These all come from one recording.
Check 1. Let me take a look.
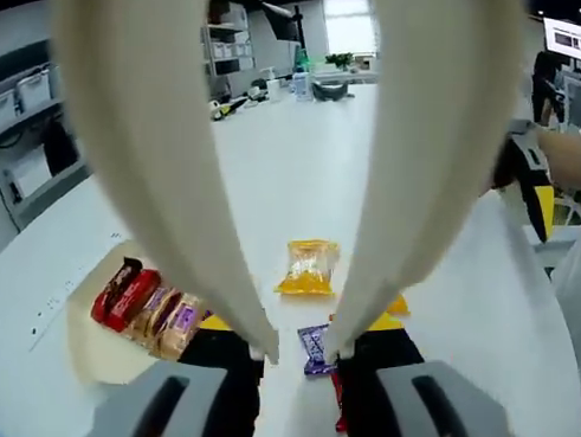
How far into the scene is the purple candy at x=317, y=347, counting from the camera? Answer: The purple candy at x=317, y=347 has a depth from the camera of 0.166 m.
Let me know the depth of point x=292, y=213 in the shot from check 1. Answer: Point x=292, y=213 in the shot from check 1 lies at roughly 0.329 m from the camera.
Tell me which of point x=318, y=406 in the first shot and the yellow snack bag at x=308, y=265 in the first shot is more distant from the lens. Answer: Comparing point x=318, y=406 in the first shot with the yellow snack bag at x=308, y=265 in the first shot, the object at greater depth is the yellow snack bag at x=308, y=265 in the first shot.
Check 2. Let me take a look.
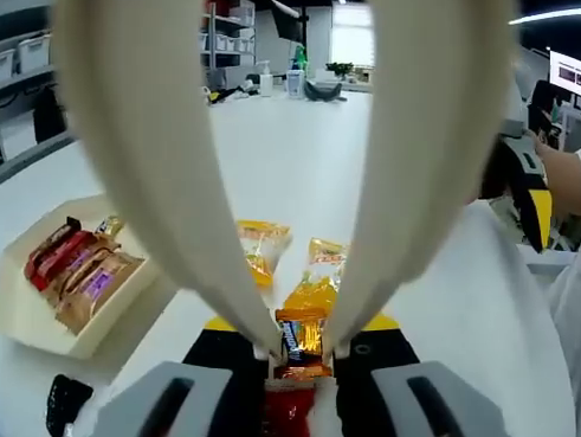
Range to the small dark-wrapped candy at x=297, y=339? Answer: In camera coordinates, the small dark-wrapped candy at x=297, y=339 has a depth of 0.107 m.
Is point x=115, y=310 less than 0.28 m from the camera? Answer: yes
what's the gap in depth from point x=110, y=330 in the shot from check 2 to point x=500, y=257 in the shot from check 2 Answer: The difference in camera distance, point x=500, y=257 in the shot from check 2 minus point x=110, y=330 in the shot from check 2, is 0.054 m.
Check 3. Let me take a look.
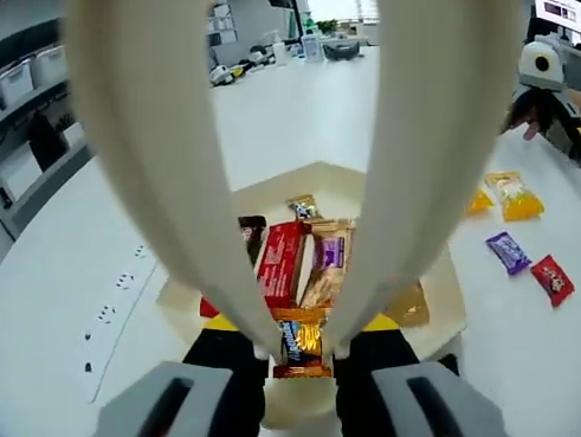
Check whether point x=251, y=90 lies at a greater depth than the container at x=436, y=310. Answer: yes
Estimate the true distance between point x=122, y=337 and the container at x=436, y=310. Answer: distance from point x=122, y=337 to the container at x=436, y=310 is roughly 0.239 m
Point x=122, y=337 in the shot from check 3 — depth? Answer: The camera is separated from point x=122, y=337 in the shot from check 3 by 0.161 m.
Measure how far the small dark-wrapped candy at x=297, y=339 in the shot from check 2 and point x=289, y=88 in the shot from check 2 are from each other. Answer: The small dark-wrapped candy at x=297, y=339 in the shot from check 2 and point x=289, y=88 in the shot from check 2 are 1.147 m apart.
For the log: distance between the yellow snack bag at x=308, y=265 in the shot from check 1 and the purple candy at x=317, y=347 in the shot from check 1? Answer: The real-world distance between the yellow snack bag at x=308, y=265 in the shot from check 1 and the purple candy at x=317, y=347 in the shot from check 1 is approximately 0.077 m.
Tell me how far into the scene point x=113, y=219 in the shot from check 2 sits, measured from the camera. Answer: In camera coordinates, point x=113, y=219 in the shot from check 2 has a depth of 0.218 m.
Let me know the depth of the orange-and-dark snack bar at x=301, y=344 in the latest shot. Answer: Along the camera's viewing axis, the orange-and-dark snack bar at x=301, y=344 in the latest shot is 0.104 m out.
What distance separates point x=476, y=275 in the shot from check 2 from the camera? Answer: The image puts point x=476, y=275 in the shot from check 2 at a depth of 0.169 m.
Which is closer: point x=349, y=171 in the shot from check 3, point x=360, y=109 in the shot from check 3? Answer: The nearer to the camera, of point x=349, y=171 in the shot from check 3 and point x=360, y=109 in the shot from check 3, is point x=349, y=171 in the shot from check 3.
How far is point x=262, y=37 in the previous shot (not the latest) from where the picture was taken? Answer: Relative to the camera, point x=262, y=37 in the previous shot (not the latest) sits at a depth of 3.507 m.
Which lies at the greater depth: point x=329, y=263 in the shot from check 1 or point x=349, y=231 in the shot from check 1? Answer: For point x=329, y=263 in the shot from check 1 versus point x=349, y=231 in the shot from check 1, the deeper object is point x=349, y=231 in the shot from check 1.
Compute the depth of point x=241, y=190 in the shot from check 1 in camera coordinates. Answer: Looking through the camera, point x=241, y=190 in the shot from check 1 is about 0.406 m away.
